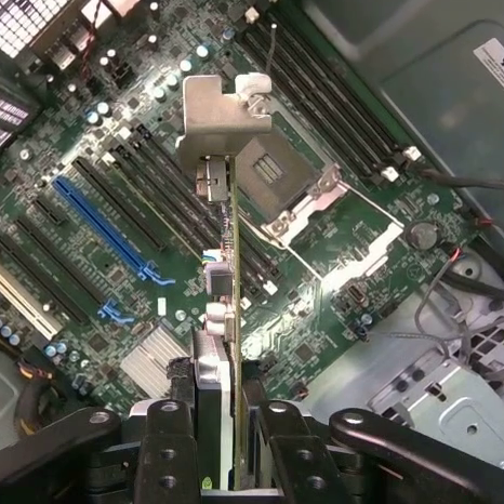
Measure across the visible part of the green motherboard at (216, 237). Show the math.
Real span ≈ 29.0 cm
Edge pixels: (62, 73), (332, 361)
Span in the image = sqrt((332 - 62)^2 + (361 - 73)^2) = 395 px
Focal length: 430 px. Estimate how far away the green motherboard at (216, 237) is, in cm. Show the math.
Depth = focal length * real span / span in the image = 430 * 29.0 / 395 = 31.6 cm
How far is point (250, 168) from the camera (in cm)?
30.6
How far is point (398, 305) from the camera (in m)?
0.320
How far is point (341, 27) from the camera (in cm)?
28.2
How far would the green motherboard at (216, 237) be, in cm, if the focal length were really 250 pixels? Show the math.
Depth = focal length * real span / span in the image = 250 * 29.0 / 395 = 18.4 cm
